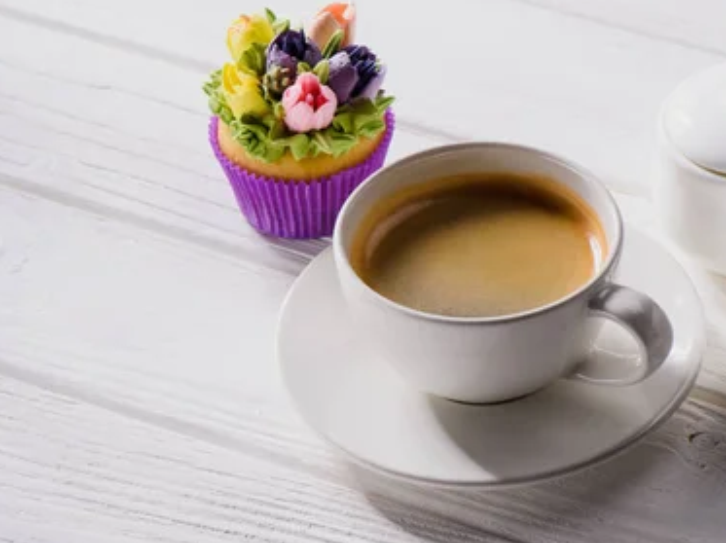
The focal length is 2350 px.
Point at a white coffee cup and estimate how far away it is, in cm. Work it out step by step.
Pixel: (499, 337)
Endpoints: (335, 244), (670, 349)
Size in pixels = √((670 − 335)² + (349 − 244)²) = 351 px
True size ≈ 12.1 cm
Distance = focal length × true size ÷ size in pixels = 2350 × 12.1 ÷ 351 = 81.0 cm
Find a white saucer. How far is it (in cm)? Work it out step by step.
Pixel: (477, 431)
Endpoints: (290, 396), (691, 384)
Size in pixels = √((691 − 290)² + (396 − 384)²) = 401 px
True size ≈ 14.2 cm
Distance = focal length × true size ÷ size in pixels = 2350 × 14.2 ÷ 401 = 83.2 cm
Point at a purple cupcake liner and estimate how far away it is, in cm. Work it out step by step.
Pixel: (296, 195)
Endpoints: (238, 201), (382, 164)
Size in pixels = √((382 − 238)² + (201 − 164)²) = 149 px
True size ≈ 5.8 cm
Distance = focal length × true size ÷ size in pixels = 2350 × 5.8 ÷ 149 = 91.5 cm
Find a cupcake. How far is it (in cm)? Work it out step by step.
Pixel: (298, 119)
Endpoints: (290, 236), (316, 14)
Size in pixels = √((316 − 290)² + (236 − 14)²) = 224 px
True size ≈ 8.6 cm
Distance = focal length × true size ÷ size in pixels = 2350 × 8.6 ÷ 224 = 90.2 cm
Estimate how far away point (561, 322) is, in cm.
79.9
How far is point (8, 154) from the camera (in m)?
0.979
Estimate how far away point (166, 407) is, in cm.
86.6
